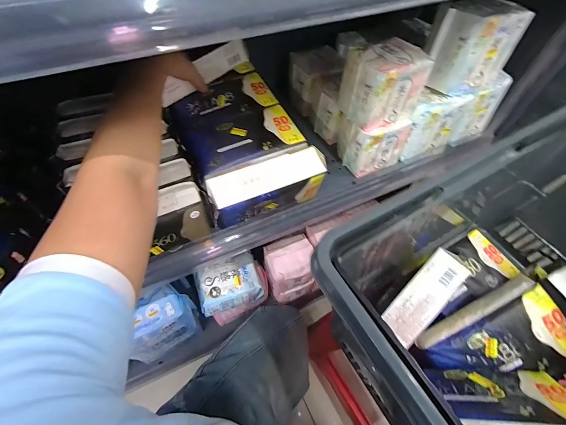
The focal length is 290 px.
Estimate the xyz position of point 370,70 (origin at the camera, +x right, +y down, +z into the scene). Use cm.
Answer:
(12.3, -20.0, 40.4)

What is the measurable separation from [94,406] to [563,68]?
0.90 m

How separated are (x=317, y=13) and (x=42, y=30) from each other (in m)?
0.19

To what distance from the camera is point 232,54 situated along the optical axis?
19.00 inches

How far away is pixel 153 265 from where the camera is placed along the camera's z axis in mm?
421

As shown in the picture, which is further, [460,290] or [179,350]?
[179,350]

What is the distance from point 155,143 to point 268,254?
0.36 meters

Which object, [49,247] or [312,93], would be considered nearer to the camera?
[49,247]

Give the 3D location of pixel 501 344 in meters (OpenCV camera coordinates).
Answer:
(0.269, 0.163, 0.354)

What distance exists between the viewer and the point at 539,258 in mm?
493

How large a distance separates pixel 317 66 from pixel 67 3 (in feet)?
1.60

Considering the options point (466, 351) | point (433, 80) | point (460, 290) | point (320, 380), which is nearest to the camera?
point (466, 351)

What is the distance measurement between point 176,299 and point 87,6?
1.574 feet

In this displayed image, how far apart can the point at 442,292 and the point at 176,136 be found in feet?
1.45

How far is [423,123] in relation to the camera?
0.49 metres

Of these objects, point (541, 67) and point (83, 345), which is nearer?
point (83, 345)

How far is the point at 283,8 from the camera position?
21.6cm

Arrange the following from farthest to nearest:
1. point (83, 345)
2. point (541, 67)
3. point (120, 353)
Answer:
point (541, 67) → point (120, 353) → point (83, 345)

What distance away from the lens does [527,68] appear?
1.858 ft

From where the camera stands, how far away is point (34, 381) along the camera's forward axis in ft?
0.49

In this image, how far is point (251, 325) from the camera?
633mm

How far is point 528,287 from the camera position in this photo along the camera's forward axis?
357 mm

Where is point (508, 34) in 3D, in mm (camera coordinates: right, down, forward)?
(346, -273, 440)
